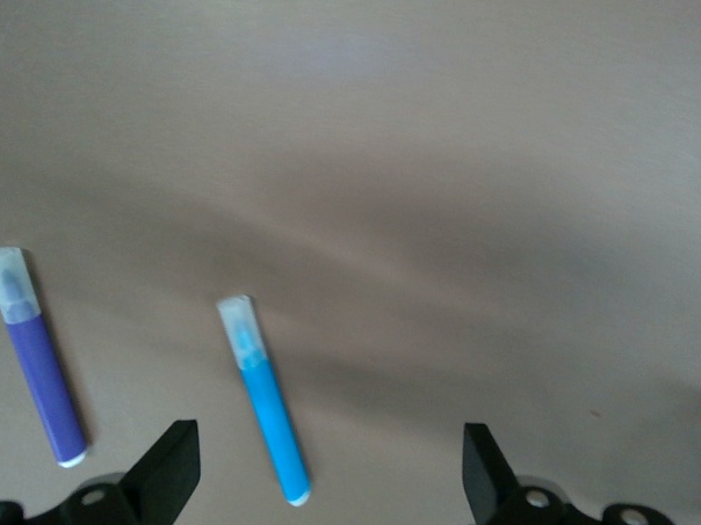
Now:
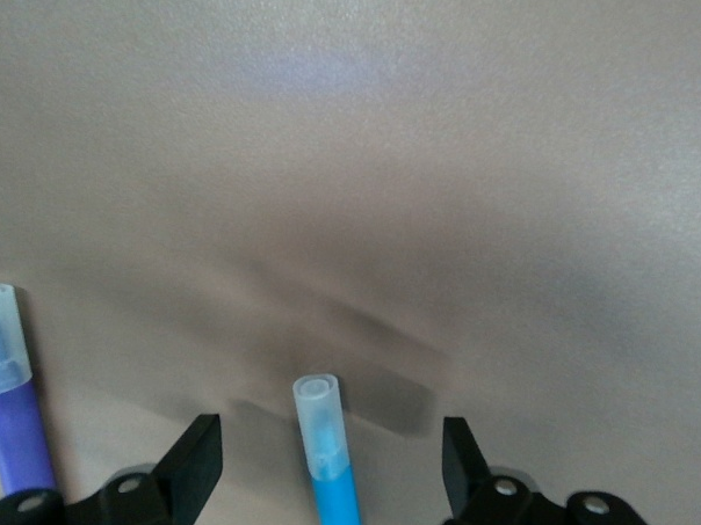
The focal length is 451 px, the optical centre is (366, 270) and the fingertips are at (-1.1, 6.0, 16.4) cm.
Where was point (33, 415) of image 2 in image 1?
[45, 340]
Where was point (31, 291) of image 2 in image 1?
[34, 252]
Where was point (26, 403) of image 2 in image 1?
[38, 330]
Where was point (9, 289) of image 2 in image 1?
[18, 250]
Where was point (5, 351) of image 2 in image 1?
[18, 293]
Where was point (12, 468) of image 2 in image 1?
[35, 377]
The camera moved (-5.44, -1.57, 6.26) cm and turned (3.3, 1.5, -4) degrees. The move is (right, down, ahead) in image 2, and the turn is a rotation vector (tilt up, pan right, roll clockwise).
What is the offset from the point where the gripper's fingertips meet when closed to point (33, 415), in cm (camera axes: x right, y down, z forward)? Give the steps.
In image 1: (45, 340)
Lens distortion: small
With the camera's turn undone = (45, 340) rotated by (-3.3, -1.5, 4) degrees = (19, 345)
Disparity in y = 345 − 415 = -70 px
Pixels from centre = 345 − 270 = 75 px
Depth = (focal length × move down − pixels from centre × move ahead) / disparity = (451 × (-1.57) − 75 × 6.26) / (-70) = (-708.07 − 469.5) / (-70) = -1177.57 / (-70) = 16.8 cm
Right of the camera ≈ -12.6 cm
Down from the camera ≈ 5.5 cm
From the fingertips = (right, down, depth) − fingertips = (-12.6, 5.5, 16.8) − (-1.1, 6.0, 16.4) = (-11.5, -0.5, 0.4) cm
Is that point where the fingertips would close? no
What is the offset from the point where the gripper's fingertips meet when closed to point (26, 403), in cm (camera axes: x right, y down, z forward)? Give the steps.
In image 1: (38, 330)
Lens distortion: small
With the camera's turn undone = (38, 330) rotated by (-3.3, -1.5, 4) degrees = (12, 334)
Disparity in y = 334 − 403 = -69 px
Pixels from centre = 334 − 270 = 64 px
Depth = (focal length × move down − pixels from centre × move ahead) / disparity = (451 × (-1.57) − 64 × 6.26) / (-69) = (-708.07 − 400.64) / (-69) = -1108.71 / (-69) = 16.1 cm
Right of the camera ≈ -12.3 cm
Down from the camera ≈ 4.8 cm
From the fingertips = (right, down, depth) − fingertips = (-12.3, 4.8, 16.1) − (-1.1, 6.0, 16.4) = (-11.2, -1.2, -0.3) cm
Is that point where the fingertips would close? no
